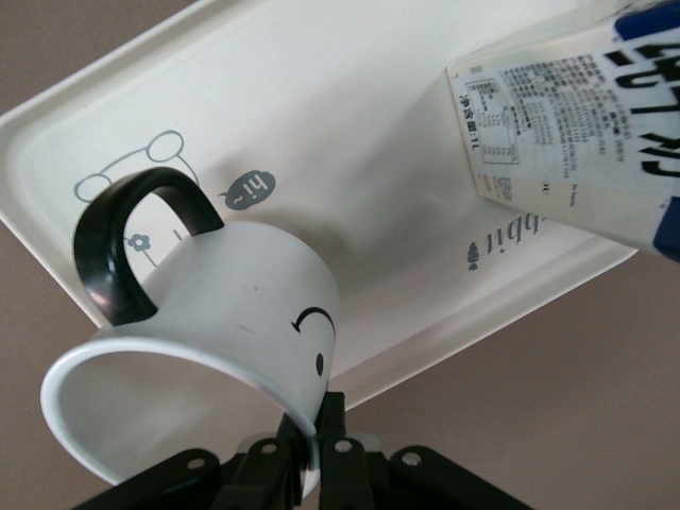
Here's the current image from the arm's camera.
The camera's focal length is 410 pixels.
### How far is the cup near (x=214, y=318) from where the picture was taken?
a) 0.184 meters
b) 0.080 meters
c) 0.280 meters
d) 0.121 meters
d)

### Which one is farther, camera-wise: the point at (x=241, y=245) or the tray near (x=351, y=160)?
a) the point at (x=241, y=245)
b) the tray near (x=351, y=160)
b)

### Any idea how far the milk near (x=573, y=128) is from the cup near (x=214, y=318)?
a) 0.048 meters
b) 0.237 meters
c) 0.139 meters
d) 0.082 meters
c)

### How far is the point at (x=380, y=16) from the tray near (x=351, y=160)?
a) 0.069 meters
b) 0.127 meters
a)

### Between the milk near (x=573, y=128) and the point at (x=32, y=429), what's closest to the camera?
a) the milk near (x=573, y=128)
b) the point at (x=32, y=429)
a)

### Depth of the point at (x=380, y=16) from the viewer?
a) 0.194 meters
b) 0.046 meters
c) 0.023 meters
d) 0.095 meters
a)

### What distance separates the point at (x=241, y=245) from the point at (x=184, y=381)?
a) 0.696 meters
b) 0.323 meters
c) 0.069 meters
d) 0.150 meters
c)

### From this vantage point, how far off is the point at (x=404, y=412)?
a) 0.401 meters
b) 0.273 meters
b)

